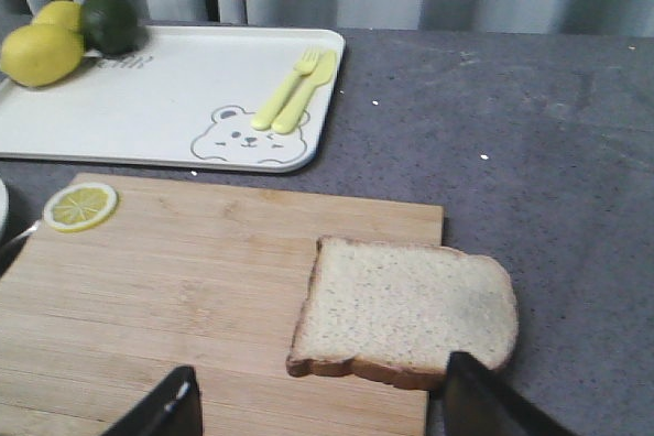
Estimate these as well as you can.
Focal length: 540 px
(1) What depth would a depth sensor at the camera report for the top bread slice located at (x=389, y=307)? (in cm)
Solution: 35.5
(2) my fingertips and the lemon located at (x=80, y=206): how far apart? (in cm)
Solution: 39.8
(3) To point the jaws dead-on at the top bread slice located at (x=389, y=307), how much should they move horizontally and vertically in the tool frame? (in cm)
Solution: right by 4.3 and down by 8.8
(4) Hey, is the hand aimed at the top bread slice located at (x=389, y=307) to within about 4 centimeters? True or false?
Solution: False.
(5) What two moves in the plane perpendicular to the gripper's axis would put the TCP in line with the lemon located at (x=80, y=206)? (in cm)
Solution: left by 20.1 and down by 5.3
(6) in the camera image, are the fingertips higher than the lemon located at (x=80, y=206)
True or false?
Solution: False.
